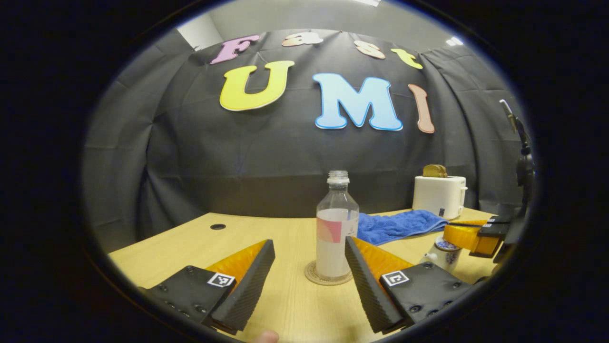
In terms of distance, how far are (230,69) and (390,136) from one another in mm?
887

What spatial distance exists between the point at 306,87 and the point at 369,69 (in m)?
0.35

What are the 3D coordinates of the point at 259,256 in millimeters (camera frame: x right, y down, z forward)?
(-38, 78, 106)

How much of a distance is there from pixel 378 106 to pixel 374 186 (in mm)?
370

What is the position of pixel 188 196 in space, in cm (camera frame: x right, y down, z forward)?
(-55.4, 12.4, 56.5)

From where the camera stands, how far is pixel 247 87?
55.3 centimetres

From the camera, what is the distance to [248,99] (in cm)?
54.8

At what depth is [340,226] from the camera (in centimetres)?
19.9

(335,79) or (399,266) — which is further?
(335,79)

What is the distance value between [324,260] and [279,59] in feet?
2.98

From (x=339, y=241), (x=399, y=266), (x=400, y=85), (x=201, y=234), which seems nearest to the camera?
(x=399, y=266)

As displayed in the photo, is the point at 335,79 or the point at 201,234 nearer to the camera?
the point at 201,234

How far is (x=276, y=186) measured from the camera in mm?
557

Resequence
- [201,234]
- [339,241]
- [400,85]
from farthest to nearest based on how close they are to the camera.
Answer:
[400,85] > [201,234] > [339,241]

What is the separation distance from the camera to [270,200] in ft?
1.84

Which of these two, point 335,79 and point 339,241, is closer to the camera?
point 339,241

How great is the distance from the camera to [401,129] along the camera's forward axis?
0.52 meters

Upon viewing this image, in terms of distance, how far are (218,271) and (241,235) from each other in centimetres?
37.9

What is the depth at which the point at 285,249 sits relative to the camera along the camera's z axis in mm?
343

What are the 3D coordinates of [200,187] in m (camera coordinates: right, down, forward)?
(-0.469, 0.068, 0.564)

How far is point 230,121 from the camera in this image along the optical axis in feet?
1.82

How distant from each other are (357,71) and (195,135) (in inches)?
32.58

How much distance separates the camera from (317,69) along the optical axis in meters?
0.55
